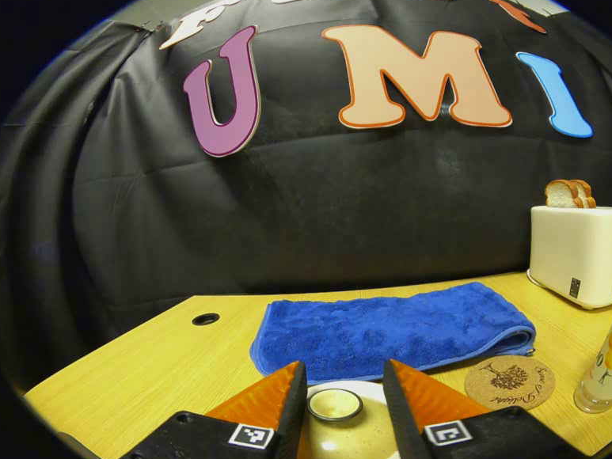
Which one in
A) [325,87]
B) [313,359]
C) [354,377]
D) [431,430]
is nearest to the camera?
[431,430]

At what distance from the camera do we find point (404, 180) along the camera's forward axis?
41.3cm

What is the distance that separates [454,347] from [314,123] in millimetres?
448

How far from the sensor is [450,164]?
0.382 meters

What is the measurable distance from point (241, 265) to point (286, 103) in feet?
1.311

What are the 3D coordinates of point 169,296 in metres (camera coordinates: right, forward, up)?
(-0.361, 0.570, -0.184)

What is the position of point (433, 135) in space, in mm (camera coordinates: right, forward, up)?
(215, 377, 195)

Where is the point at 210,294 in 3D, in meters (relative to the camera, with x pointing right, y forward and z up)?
(-0.244, 0.588, -0.179)

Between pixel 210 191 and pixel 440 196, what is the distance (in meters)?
0.478

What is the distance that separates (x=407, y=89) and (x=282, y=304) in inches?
18.27

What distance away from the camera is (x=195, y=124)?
52.7 centimetres

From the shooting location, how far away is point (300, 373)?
0.124m

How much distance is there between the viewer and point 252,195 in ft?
1.678

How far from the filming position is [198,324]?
399mm

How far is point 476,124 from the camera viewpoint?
13.64 inches

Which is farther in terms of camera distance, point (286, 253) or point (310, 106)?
point (286, 253)

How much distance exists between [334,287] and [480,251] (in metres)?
0.315

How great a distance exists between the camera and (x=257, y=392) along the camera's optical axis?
9.8 centimetres

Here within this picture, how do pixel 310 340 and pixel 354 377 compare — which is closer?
pixel 354 377

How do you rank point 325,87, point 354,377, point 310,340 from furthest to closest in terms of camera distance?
point 325,87
point 310,340
point 354,377

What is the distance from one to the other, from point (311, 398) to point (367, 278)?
1.305ft

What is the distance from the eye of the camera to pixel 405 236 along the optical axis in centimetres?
44.1

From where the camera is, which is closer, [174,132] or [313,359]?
[313,359]
